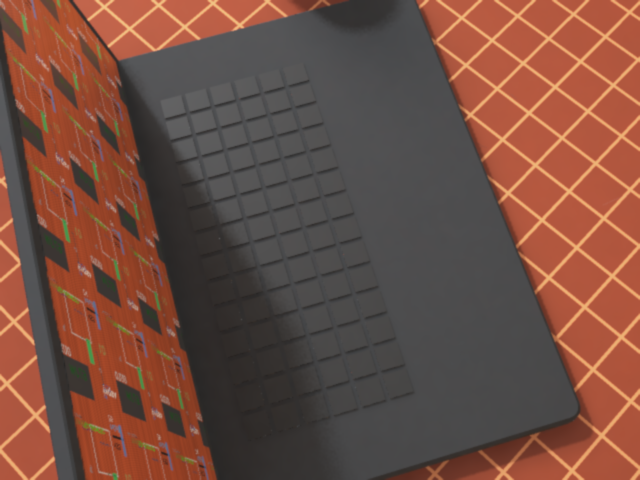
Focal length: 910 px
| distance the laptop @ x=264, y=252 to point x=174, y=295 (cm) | 6.8 |
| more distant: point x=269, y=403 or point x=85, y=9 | point x=85, y=9 |
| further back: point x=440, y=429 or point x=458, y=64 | point x=458, y=64 |
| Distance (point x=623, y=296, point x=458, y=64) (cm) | 21.5 |
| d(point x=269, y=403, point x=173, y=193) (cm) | 16.8 |
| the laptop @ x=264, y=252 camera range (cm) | 63.4 |
